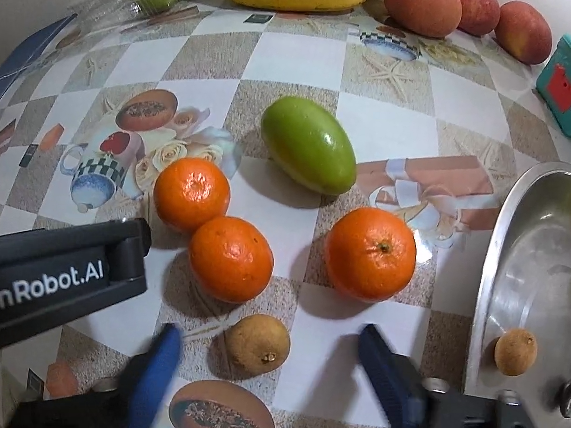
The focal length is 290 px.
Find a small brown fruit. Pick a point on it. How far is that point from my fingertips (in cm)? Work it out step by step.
Where the fingertips would meet: pixel (269, 331), depth ≈ 12.9 cm
Small brown fruit: pixel (257, 343), depth ≈ 10.6 cm
Forward = object depth − fingertip depth = 10.6 − 12.9 = -2.3 cm
Right of the fingertips ≈ -0.5 cm
Down from the fingertips ≈ -0.2 cm
Straight-line distance = √(forward² + right² + down²) = √((-2.3)² + (-0.5)² + (-0.2)²) = 2.4 cm
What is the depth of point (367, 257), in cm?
10.0
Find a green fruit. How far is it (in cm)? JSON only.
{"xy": [303, 137], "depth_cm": 11.8}
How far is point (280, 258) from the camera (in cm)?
13.6
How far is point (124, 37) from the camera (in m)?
0.21
